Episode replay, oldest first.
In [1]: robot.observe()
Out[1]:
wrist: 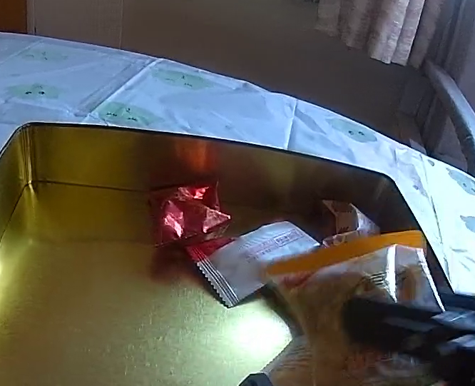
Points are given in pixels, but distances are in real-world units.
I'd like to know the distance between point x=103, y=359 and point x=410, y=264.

16 centimetres

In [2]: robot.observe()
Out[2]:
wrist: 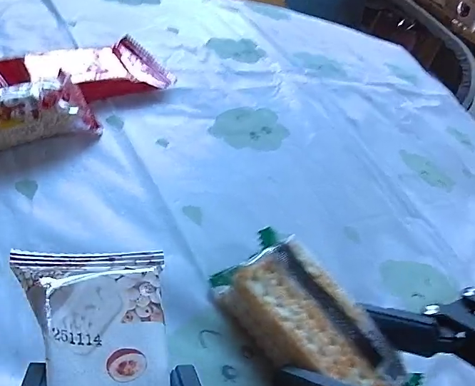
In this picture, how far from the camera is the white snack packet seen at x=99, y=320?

11 centimetres

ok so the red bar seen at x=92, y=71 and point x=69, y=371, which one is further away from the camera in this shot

the red bar seen at x=92, y=71

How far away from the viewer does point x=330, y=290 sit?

20 centimetres

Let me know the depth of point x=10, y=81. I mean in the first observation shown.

44 centimetres

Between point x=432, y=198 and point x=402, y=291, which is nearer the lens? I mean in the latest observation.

point x=402, y=291

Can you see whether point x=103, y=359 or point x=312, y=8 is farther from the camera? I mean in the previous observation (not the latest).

point x=312, y=8

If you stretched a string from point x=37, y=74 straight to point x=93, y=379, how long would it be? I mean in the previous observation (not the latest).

39 centimetres

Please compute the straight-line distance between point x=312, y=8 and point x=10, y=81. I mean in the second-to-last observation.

110 centimetres

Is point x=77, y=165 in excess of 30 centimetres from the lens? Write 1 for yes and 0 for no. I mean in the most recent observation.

0

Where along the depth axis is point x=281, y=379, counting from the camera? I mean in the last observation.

17 centimetres

